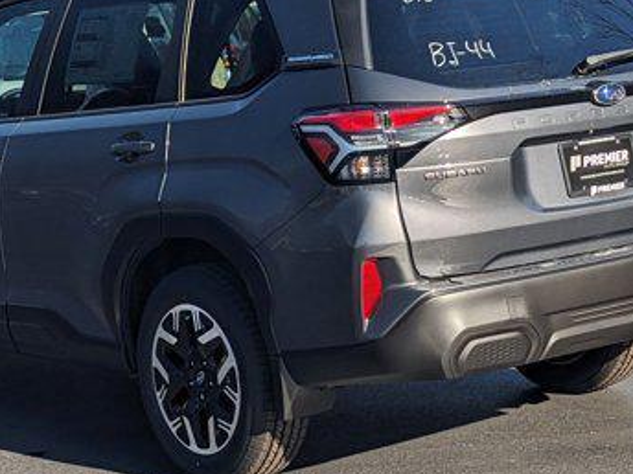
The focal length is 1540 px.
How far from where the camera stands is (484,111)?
4.84 meters

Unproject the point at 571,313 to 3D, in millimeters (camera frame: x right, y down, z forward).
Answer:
(825, 247, 5031)

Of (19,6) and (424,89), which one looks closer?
(424,89)

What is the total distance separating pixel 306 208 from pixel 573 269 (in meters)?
0.89

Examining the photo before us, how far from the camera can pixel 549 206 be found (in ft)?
16.4

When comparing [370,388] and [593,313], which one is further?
[370,388]

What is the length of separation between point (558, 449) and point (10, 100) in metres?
2.55

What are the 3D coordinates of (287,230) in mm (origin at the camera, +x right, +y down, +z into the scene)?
(-91, -21, 4900)

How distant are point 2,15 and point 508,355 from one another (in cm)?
272

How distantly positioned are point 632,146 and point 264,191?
1260 millimetres

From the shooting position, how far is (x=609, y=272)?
16.6ft

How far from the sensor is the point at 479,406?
21.0ft

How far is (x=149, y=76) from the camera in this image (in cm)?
556

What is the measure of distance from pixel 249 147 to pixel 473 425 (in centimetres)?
171

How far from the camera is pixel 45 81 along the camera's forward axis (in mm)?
6005

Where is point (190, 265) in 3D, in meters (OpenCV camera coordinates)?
(-0.44, 0.10, 5.40)

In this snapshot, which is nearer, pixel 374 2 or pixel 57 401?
pixel 374 2

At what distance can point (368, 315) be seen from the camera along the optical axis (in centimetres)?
480

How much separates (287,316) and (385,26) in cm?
99

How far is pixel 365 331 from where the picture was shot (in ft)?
15.8

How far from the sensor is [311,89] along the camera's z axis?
16.1ft
